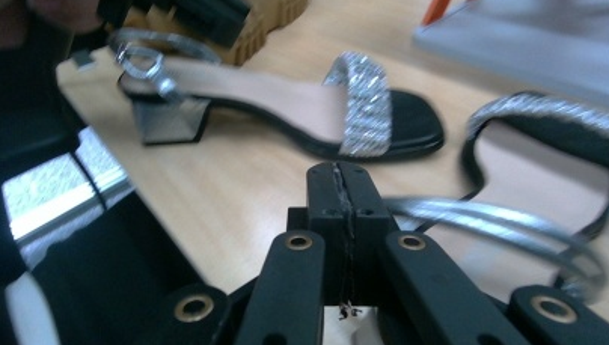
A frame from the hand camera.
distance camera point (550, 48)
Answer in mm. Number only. 320
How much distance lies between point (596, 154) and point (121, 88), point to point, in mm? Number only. 316
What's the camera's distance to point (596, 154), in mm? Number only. 198
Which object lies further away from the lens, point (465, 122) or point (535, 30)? point (535, 30)
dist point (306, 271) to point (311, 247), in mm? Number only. 8
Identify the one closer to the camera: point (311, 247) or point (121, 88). point (311, 247)
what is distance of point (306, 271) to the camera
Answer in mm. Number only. 61
